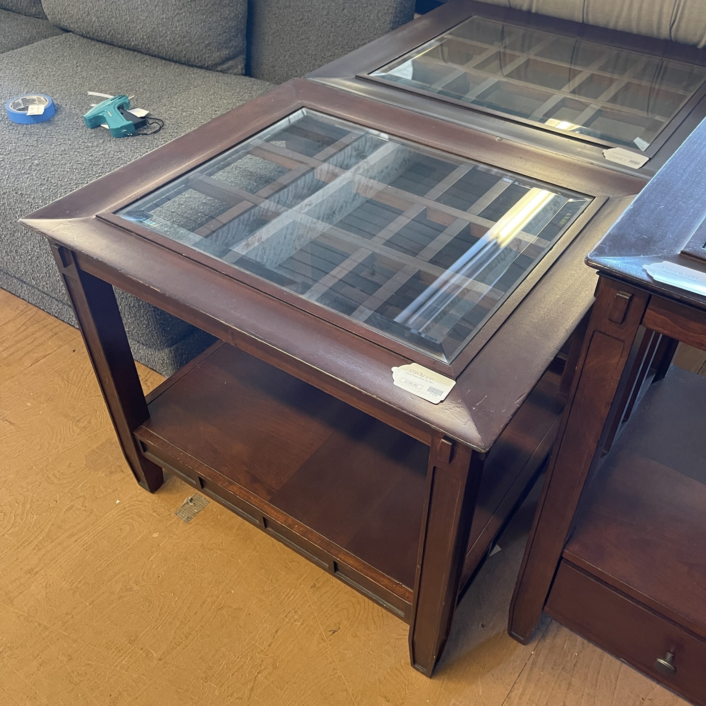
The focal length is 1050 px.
Query: How long is the blue painter's tape roll from one end to the other?
A: 0.06 meters
B: 0.10 meters
Result: B
Query: How much is the width of the white paper tag seen at [423, 382]?
A: 0.07 meters
B: 0.05 meters
C: 0.10 meters
D: 0.04 meters
Result: D
Query: Give me a length estimate for the beveled glass table top seen at [368, 225].
A: 0.31 meters
B: 0.15 meters
C: 0.61 meters
Result: C
Query: which one closer to camera, the white paper tag seen at [423, 382] or the blue painter's tape roll?
A: the white paper tag
B: the blue painter's tape roll
Result: A
Query: Please tell me how long the white paper tag seen at [423, 382] is.
A: 0.12 meters
B: 0.07 meters
C: 0.21 meters
Result: B
Query: Looking at this photo, is the teal price gun or the beveled glass table top seen at [368, 225] farther from where the picture was taken?
A: the beveled glass table top
B: the teal price gun
Result: B
Query: Please estimate how far the beveled glass table top seen at [368, 225] lies from the teal price gun seen at [114, 116].
A: 0.88 meters
B: 1.88 meters
Result: A
